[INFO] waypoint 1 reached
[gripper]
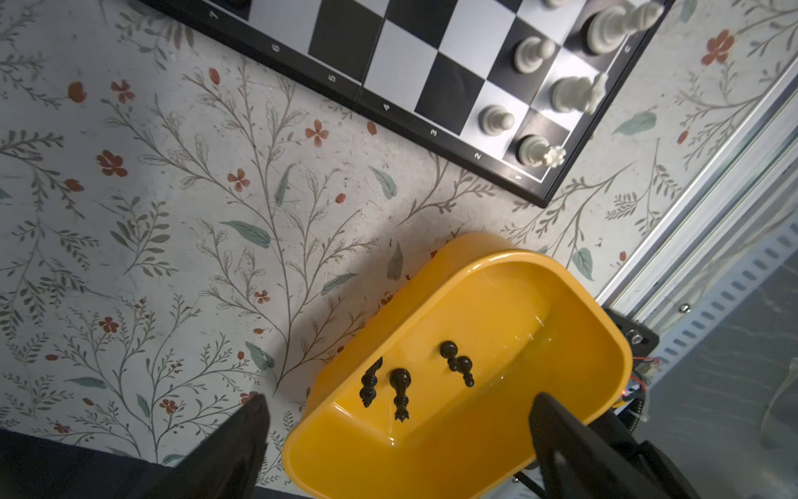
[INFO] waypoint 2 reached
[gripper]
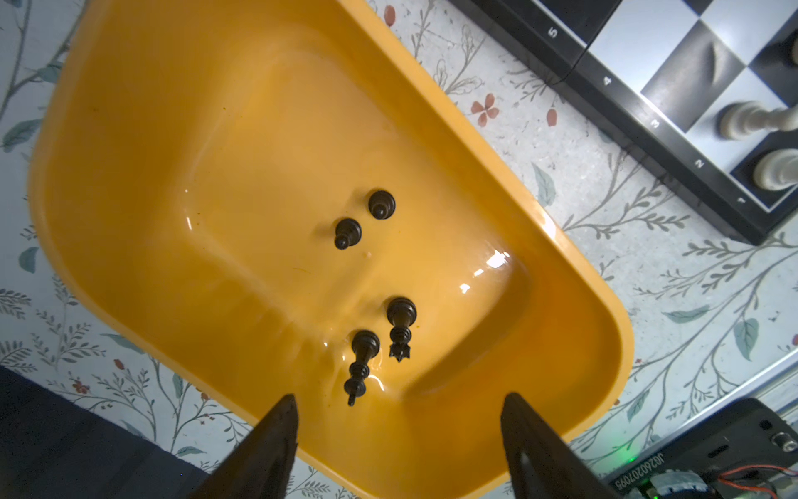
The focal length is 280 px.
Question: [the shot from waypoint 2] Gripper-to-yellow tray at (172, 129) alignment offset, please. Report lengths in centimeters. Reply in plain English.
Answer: 10.9 centimetres left and 7.6 centimetres up, roughly.

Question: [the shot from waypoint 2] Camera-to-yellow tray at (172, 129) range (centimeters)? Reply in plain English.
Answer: Roughly 13.7 centimetres from the viewpoint.

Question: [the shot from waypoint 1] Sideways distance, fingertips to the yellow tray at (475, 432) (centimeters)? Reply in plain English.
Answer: 7.3 centimetres right or so.

